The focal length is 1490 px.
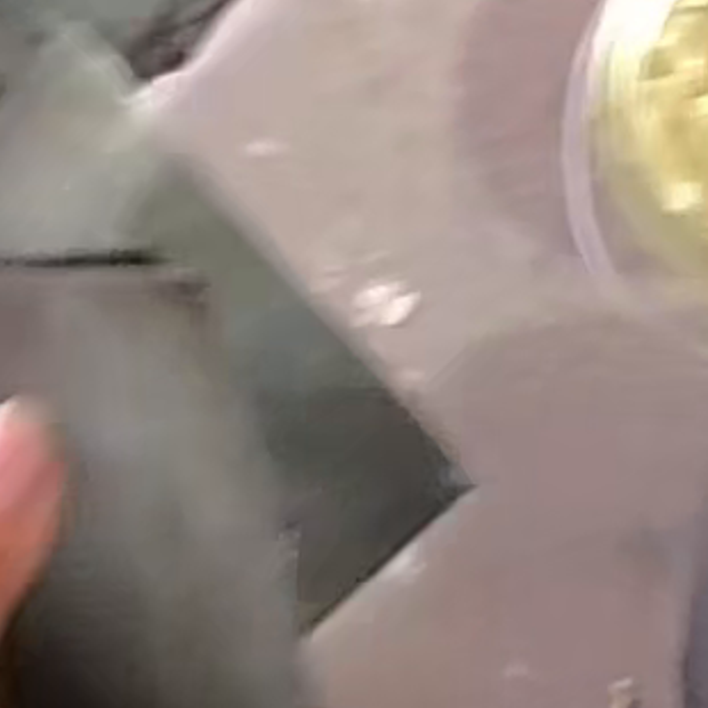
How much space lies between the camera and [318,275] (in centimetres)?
74.1

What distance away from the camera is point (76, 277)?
29.1 centimetres

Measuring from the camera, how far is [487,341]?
72.5 centimetres

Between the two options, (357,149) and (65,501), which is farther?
(357,149)

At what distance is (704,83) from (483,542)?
0.805 ft

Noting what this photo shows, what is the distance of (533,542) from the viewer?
725mm

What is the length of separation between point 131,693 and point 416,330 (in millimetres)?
431

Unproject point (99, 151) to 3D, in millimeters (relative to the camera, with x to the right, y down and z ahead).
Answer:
(-54, -43, 319)

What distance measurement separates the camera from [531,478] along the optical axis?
72.4 cm

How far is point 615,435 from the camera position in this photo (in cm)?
71.7

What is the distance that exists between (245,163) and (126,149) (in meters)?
0.447

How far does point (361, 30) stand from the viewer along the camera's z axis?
2.410 feet

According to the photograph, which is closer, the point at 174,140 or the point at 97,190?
the point at 97,190

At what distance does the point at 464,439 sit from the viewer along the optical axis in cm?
73.2

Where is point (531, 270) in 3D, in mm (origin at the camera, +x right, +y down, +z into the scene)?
(85, -40, 712)

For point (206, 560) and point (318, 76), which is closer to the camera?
point (206, 560)

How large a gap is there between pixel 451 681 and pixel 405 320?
0.580 ft

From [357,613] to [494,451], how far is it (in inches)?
4.08

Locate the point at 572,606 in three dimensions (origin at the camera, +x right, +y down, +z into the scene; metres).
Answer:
(0.106, 0.122, 0.726)

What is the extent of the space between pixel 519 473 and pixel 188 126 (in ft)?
0.787

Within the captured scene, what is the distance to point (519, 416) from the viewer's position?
0.721 meters
